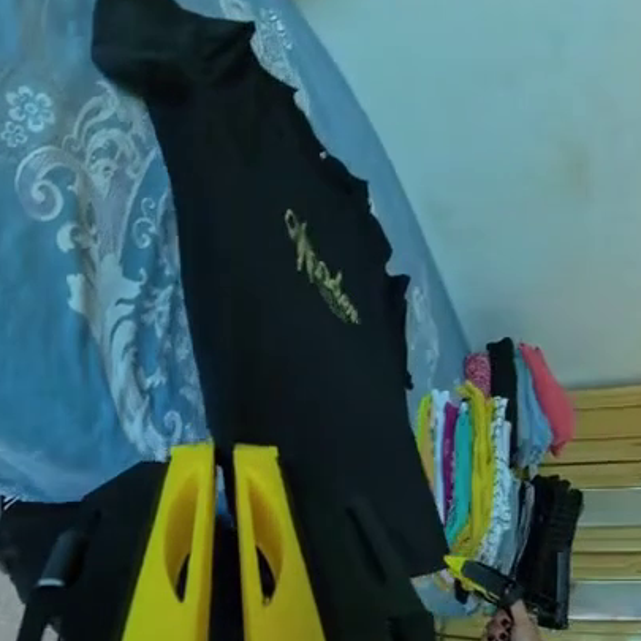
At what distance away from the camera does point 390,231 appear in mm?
1194

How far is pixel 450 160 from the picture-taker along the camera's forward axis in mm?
1403

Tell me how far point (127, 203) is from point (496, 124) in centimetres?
123.5

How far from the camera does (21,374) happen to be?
0.849 ft

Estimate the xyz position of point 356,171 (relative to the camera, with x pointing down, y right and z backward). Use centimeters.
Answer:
(-35.1, 9.2, -105.7)

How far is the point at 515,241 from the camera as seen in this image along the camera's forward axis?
1.614m

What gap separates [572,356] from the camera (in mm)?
2093

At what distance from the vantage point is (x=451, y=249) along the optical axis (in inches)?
66.33

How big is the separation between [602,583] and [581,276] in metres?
1.365

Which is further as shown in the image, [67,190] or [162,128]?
[162,128]

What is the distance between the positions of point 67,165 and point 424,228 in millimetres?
1431

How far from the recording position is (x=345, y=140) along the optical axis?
41.46 inches

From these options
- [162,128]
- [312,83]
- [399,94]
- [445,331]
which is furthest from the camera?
[445,331]

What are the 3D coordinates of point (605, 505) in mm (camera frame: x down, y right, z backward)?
(776, 1454, -1865)

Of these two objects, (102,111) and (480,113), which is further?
(480,113)

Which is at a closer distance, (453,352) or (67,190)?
(67,190)

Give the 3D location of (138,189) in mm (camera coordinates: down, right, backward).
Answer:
(-134, -165, -405)

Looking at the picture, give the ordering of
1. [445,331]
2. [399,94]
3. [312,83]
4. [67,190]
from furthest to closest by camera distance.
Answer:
[445,331], [399,94], [312,83], [67,190]

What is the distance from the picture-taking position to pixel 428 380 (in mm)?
1287

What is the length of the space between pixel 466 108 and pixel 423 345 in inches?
28.01

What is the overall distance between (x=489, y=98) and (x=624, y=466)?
179.9cm

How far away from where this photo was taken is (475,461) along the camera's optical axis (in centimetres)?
99.9

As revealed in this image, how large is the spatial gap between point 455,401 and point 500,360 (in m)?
0.740
